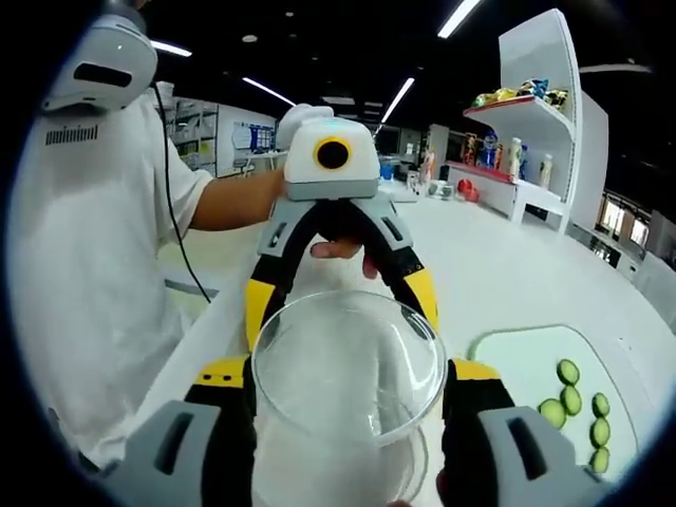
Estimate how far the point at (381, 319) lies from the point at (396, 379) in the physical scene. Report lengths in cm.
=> 4.4 centimeters.
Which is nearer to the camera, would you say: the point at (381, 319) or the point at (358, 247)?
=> The point at (381, 319).
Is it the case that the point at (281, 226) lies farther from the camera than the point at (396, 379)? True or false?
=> True.
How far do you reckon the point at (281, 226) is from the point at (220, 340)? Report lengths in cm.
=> 11.2 centimeters.
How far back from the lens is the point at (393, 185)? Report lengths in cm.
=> 104.3 centimeters.
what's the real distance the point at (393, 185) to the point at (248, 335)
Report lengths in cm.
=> 103.9 centimeters.
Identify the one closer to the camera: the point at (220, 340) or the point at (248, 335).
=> The point at (248, 335).
